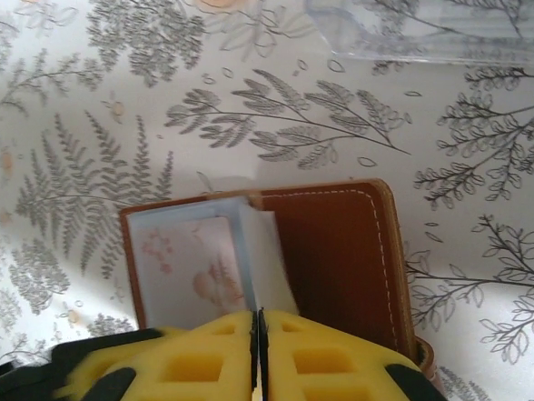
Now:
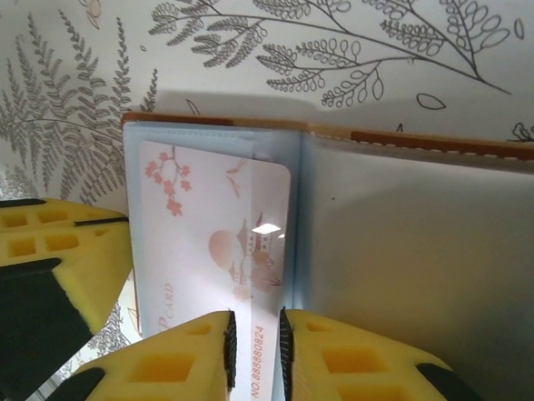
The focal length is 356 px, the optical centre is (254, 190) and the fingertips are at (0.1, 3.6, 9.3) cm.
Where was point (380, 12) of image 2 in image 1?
[328, 109]
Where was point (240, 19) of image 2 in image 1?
[235, 115]
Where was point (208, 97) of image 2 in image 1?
[214, 168]
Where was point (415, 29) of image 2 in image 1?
[351, 119]
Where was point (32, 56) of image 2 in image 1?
[57, 146]
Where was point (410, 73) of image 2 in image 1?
[352, 145]
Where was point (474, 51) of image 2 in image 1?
[386, 131]
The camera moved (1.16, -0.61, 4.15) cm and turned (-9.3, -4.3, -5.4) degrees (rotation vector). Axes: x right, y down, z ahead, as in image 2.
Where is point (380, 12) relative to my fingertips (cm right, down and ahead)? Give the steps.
Same point in image 1: (328, 109)
Lens distortion: small
Corrected for the turn = (328, 109) rotated by (9.3, 4.3, 5.4) degrees = (372, 52)
Parallax in y = 52 - 12 = 40 px
Pixels from centre = 52 - 190 = -138 px
Depth = (focal length * move down - pixels from centre * move ahead) / parallax = (356 * (-0.61) - (-138) * 4.15) / 40 = (-217.16 - (-572.7)) / 40 = 355.54 / 40 = 8.9 cm
Right of the camera = (x - centre x) * depth / focal length = (380 - 254) * 8.9 / 356 = 3.2 cm
Down from the camera = (y - centre y) * depth / focal length = (12 - 190) * 8.9 / 356 = -4.5 cm
Offset = (right, down, depth) - fingertips = (3.2, -4.5, 8.9) - (0.1, 3.6, 9.3) = (3.1, -8.1, -0.4) cm
Would closing now pinch that exact spot? no
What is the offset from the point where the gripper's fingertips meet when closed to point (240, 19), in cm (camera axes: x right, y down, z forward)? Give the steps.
Same point in image 1: (235, 115)
Lens distortion: small
Corrected for the turn = (235, 115) rotated by (9.3, 4.3, 5.4) degrees = (272, 52)
Parallax in y = 52 - 19 = 33 px
Pixels from centre = 52 - 190 = -138 px
Depth = (focal length * move down - pixels from centre * move ahead) / parallax = (356 * (-0.61) - (-138) * 4.15) / 33 = (-217.16 - (-572.7)) / 33 = 355.54 / 33 = 10.8 cm
Right of the camera = (x - centre x) * depth / focal length = (240 - 254) * 10.8 / 356 = -0.4 cm
Down from the camera = (y - centre y) * depth / focal length = (19 - 190) * 10.8 / 356 = -5.2 cm
Offset = (right, down, depth) - fingertips = (-0.4, -5.2, 10.8) - (0.1, 3.6, 9.3) = (-0.5, -8.8, 1.5) cm
Would closing now pinch that exact spot? no
